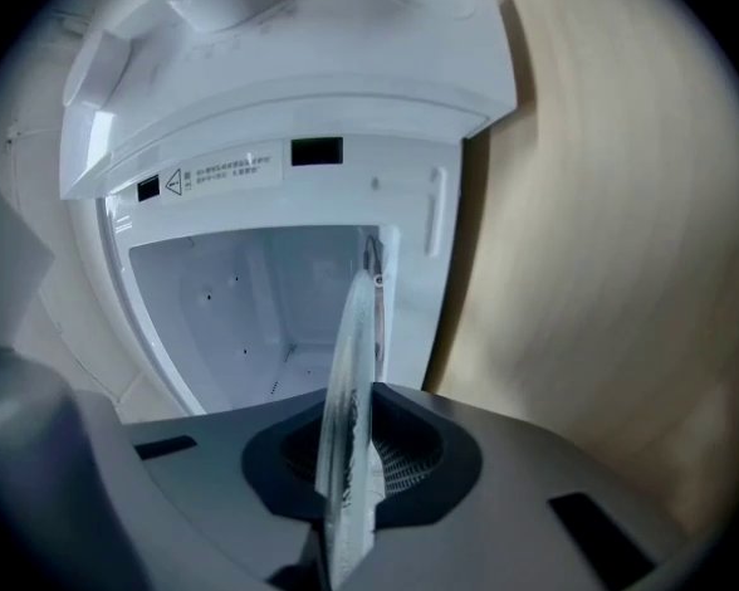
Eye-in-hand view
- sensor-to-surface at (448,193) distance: 3.3 inches
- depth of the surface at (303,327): 15.7 inches
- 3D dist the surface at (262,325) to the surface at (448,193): 14.0 inches
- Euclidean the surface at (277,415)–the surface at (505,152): 6.0 inches
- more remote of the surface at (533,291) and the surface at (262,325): the surface at (262,325)
